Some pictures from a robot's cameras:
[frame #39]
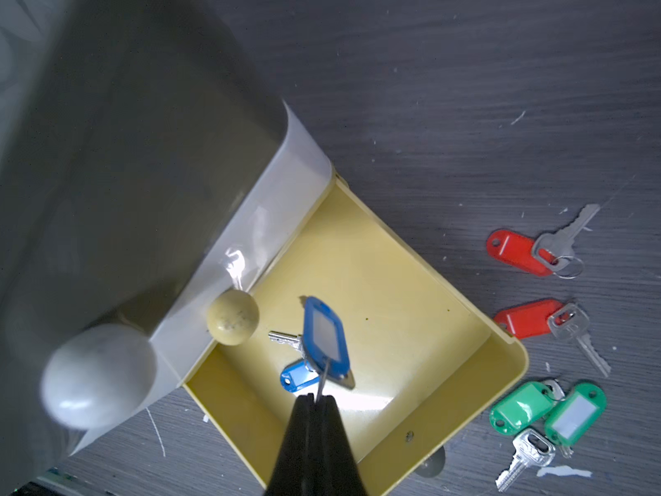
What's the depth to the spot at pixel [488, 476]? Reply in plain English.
Roughly 21.8 centimeters.
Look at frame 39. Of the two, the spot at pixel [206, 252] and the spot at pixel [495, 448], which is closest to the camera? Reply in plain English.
The spot at pixel [206, 252] sits closer.
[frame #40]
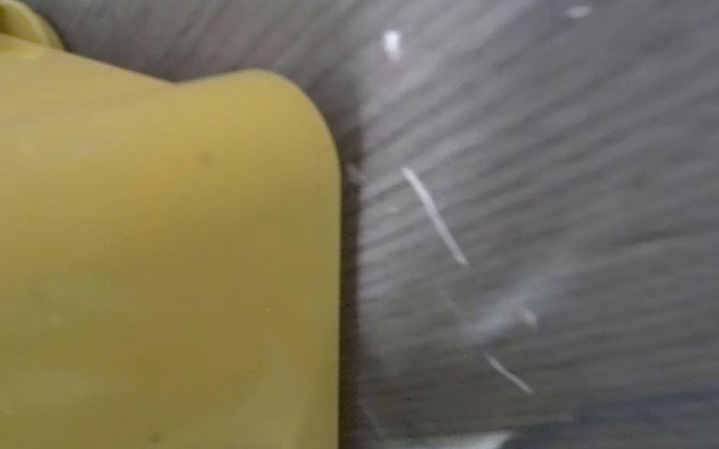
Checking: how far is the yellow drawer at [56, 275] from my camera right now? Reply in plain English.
Maybe 5.7 centimeters.
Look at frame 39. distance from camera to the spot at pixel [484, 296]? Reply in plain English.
Roughly 21.6 centimeters.
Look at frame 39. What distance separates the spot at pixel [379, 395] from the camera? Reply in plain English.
Depth: 23.7 centimeters.
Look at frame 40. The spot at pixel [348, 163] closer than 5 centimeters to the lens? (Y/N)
N
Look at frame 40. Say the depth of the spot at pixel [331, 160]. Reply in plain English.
About 8.2 centimeters.
